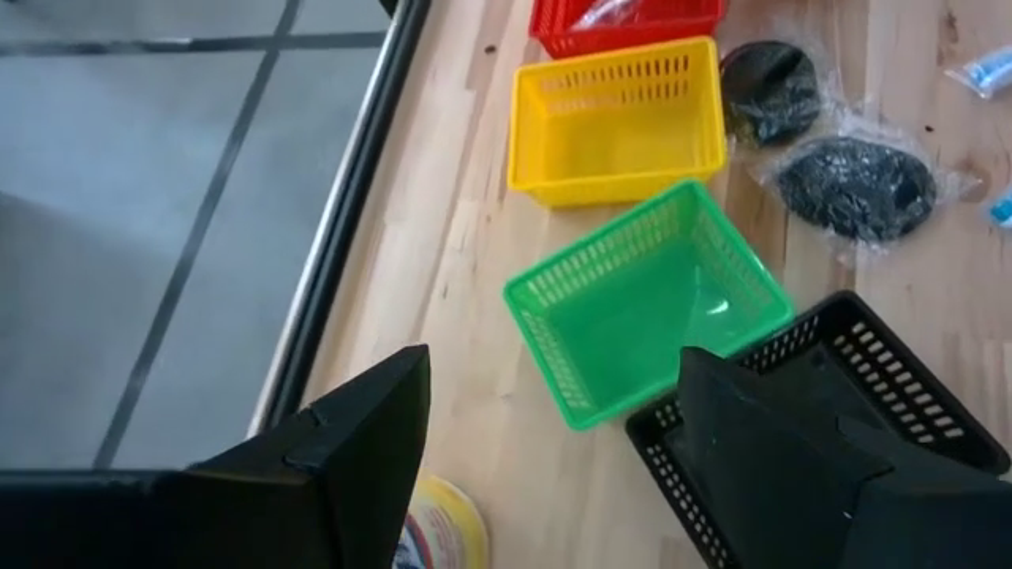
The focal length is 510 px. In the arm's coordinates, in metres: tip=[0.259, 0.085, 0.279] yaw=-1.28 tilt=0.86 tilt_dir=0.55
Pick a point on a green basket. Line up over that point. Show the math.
Green basket: at (650, 301)
Going straight down, the gripper lands at: (641, 494)
Offset right in the image ≈ 0.023 m
Offset up in the image ≈ 0.131 m
Image right, in the arm's axes = (cos(yaw), sin(yaw)) = (cos(-1.28), sin(-1.28)) = (0.287, -0.958)
Image up, in the arm's axes = (-sin(yaw), cos(yaw)) = (0.958, 0.287)
Move = offset right × image right + offset up × image up = 0.023 × (0.287, -0.958) + 0.131 × (0.958, 0.287) = (0.132, 0.016) m
Target = tip + move = (0.259, 0.085) + (0.132, 0.016) = (0.391, 0.101) m
Length of the move = √(0.132² + 0.016²) = 0.133 m
Already lined up (within 0.02 m)? 0.133 ≥ 0.02, so no
